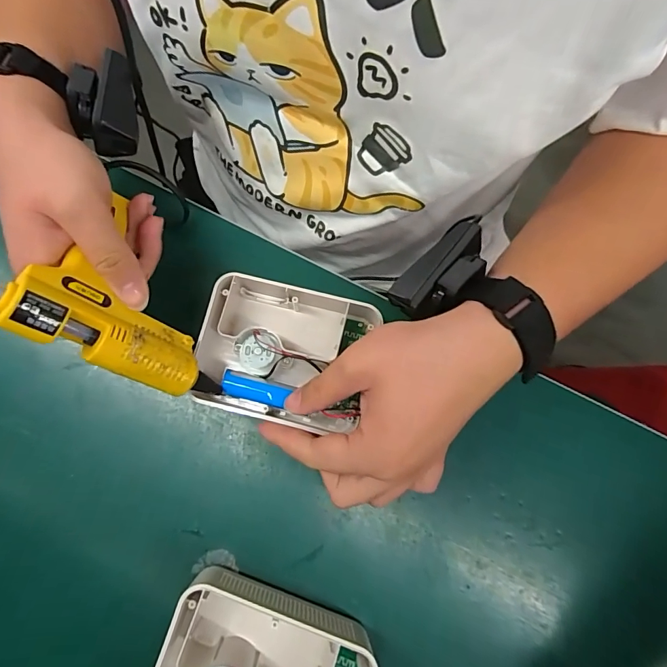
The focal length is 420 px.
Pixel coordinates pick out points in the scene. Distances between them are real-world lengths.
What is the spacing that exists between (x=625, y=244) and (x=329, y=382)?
0.202 m

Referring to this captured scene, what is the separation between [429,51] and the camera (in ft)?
0.674

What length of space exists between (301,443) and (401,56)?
22.7 centimetres

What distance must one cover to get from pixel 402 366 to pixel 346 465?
0.066m

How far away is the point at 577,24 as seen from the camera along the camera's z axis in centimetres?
18.4

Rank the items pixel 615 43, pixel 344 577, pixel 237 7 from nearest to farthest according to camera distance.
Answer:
pixel 615 43, pixel 237 7, pixel 344 577

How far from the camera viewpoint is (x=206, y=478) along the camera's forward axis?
31.7 cm

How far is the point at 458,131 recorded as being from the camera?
0.242 metres

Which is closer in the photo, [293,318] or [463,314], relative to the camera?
[463,314]

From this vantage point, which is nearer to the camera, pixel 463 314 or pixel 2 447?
pixel 463 314

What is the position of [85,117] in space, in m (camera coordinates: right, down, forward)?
(-0.165, -0.144, 0.261)

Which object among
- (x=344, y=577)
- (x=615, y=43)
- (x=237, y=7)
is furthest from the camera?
(x=344, y=577)

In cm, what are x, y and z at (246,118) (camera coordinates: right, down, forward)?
(-7.0, -17.2, 32.4)

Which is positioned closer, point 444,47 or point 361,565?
point 444,47

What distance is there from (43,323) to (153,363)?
0.063 metres

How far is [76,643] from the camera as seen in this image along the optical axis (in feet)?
0.945

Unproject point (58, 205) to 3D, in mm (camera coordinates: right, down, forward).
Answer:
(-154, -71, 220)

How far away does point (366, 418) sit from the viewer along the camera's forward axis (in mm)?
249

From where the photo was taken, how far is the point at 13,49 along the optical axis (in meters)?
0.238

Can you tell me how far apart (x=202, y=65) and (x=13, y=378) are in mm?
286

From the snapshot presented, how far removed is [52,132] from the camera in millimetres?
227

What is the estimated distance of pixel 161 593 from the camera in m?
0.296

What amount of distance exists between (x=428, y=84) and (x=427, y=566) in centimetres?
31.2
